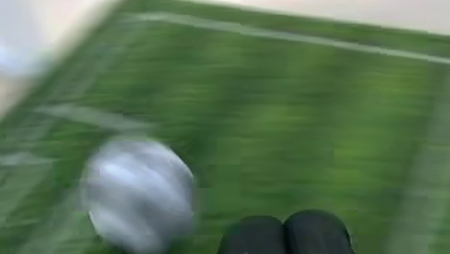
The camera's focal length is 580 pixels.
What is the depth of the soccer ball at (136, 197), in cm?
13.7
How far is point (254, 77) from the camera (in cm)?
17.3
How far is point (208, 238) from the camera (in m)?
0.134
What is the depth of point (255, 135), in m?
0.156
